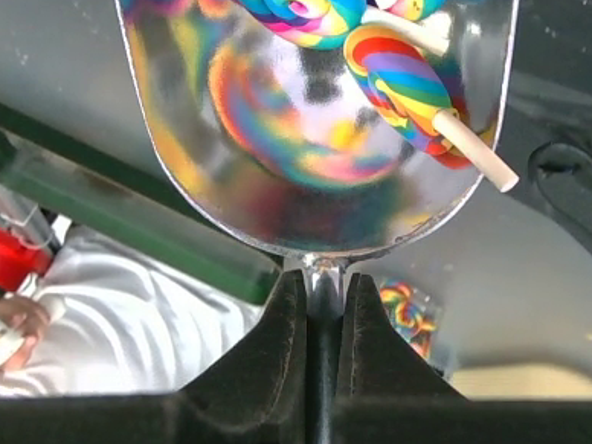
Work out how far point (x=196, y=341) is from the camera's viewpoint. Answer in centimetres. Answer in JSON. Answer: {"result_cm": 89.8}
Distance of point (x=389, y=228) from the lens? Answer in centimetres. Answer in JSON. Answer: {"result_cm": 11.9}
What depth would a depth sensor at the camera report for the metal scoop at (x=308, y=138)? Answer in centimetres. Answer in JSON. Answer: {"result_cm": 12.8}
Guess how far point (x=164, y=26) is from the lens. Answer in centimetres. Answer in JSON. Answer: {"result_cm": 12.5}
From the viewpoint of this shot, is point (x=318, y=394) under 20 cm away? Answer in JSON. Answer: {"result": true}
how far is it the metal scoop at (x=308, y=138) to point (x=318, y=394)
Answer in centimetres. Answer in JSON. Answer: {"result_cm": 5.7}
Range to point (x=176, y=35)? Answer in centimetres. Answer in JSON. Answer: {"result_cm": 12.6}
